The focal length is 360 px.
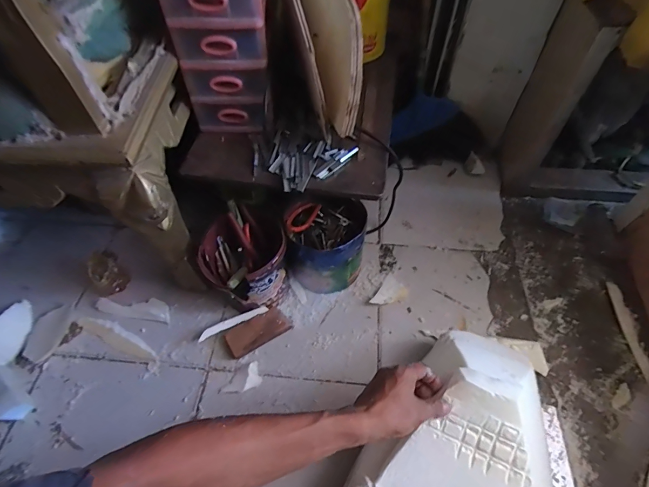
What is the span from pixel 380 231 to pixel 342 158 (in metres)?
0.258

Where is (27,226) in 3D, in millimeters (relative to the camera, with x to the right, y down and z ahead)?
(-620, -35, 749)

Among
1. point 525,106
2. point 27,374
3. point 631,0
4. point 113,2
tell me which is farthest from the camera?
point 525,106

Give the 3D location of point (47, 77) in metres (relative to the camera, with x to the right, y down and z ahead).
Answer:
(-0.323, -0.194, 0.420)

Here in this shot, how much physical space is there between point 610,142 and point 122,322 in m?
1.101

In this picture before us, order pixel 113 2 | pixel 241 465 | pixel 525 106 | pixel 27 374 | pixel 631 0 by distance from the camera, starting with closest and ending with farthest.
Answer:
pixel 241 465
pixel 113 2
pixel 631 0
pixel 27 374
pixel 525 106

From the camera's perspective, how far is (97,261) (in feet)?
2.197

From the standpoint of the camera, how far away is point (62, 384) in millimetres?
621

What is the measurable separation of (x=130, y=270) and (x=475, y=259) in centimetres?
72.6

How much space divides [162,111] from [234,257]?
0.868ft

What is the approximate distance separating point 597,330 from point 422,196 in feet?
1.405

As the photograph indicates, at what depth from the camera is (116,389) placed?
0.613 m

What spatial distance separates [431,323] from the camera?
0.675 meters

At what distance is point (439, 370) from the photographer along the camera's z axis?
0.540 m

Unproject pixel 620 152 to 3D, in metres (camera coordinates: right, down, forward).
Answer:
(0.688, -0.211, 0.835)

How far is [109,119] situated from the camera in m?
0.418

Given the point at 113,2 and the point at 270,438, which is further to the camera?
the point at 113,2

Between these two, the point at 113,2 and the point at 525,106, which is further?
the point at 525,106

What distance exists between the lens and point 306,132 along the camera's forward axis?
1.969 ft

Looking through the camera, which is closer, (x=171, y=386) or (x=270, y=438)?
(x=270, y=438)

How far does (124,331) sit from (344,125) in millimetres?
530

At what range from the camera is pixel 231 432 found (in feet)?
1.170

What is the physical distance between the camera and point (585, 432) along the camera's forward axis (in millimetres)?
577
